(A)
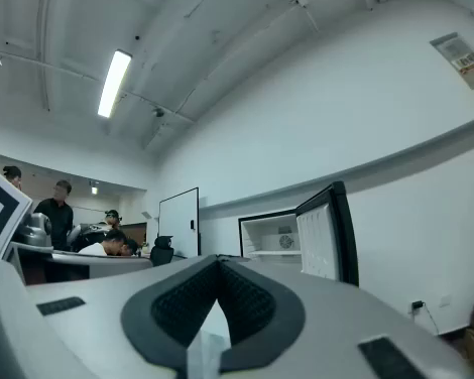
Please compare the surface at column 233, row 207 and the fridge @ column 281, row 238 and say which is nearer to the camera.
the fridge @ column 281, row 238
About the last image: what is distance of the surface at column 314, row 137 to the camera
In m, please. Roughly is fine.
1.2 m
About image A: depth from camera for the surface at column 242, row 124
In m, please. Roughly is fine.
1.7 m
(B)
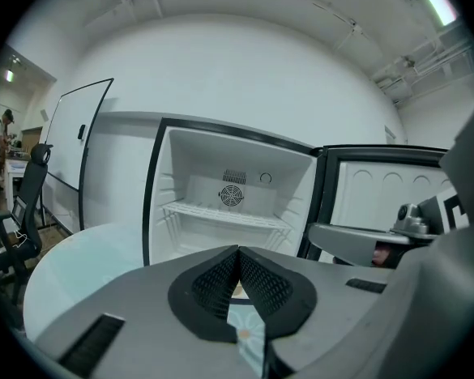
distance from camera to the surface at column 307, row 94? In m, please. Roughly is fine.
0.7 m
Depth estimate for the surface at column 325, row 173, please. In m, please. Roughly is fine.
0.2 m
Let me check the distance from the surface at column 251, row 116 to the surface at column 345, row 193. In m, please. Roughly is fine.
0.7 m
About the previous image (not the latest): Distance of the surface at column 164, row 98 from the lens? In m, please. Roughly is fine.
2.1 m
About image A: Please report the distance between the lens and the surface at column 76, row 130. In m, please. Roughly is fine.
2.0 m
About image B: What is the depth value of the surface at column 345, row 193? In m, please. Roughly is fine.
0.2 m
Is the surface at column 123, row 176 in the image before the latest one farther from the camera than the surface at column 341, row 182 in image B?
yes
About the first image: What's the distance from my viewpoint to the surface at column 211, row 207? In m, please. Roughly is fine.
2.0 m
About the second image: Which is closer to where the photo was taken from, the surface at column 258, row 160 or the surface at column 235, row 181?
the surface at column 258, row 160
